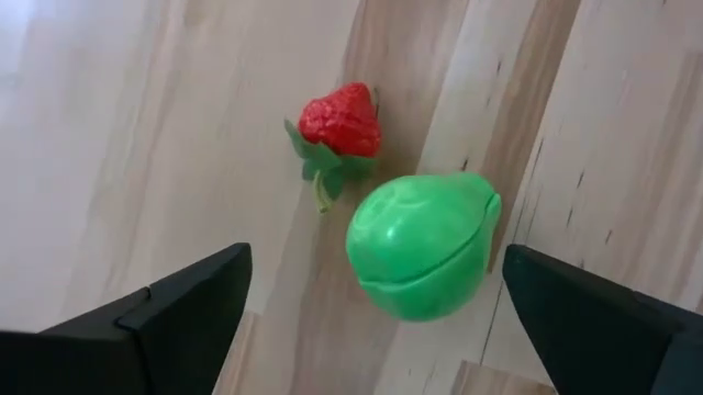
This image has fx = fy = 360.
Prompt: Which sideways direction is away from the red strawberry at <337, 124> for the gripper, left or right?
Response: Right

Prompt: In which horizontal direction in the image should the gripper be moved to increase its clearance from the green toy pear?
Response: Left

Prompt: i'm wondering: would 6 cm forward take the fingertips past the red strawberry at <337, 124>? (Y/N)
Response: Y

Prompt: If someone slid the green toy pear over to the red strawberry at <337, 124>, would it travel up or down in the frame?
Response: Up

